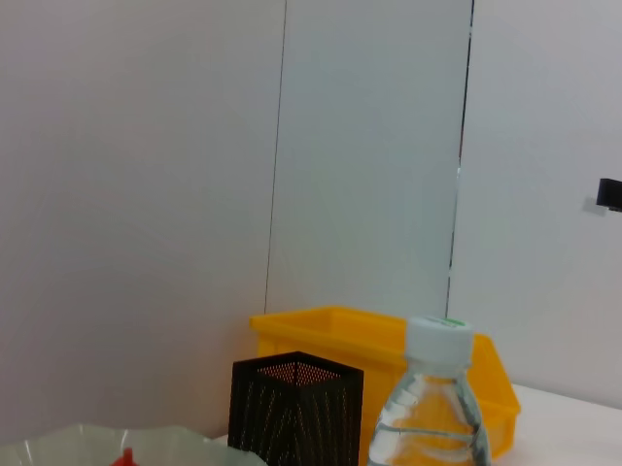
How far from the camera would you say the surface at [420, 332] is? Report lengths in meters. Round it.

Approx. 0.28 meters.

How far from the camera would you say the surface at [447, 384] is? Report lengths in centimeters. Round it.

Approx. 28 centimeters.

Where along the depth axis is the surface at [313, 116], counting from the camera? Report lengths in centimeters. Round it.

Approx. 66 centimeters.

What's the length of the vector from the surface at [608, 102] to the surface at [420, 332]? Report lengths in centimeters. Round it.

Approx. 67 centimeters.

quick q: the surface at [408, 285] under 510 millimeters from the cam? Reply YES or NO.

NO.

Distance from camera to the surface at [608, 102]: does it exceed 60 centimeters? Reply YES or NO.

YES.

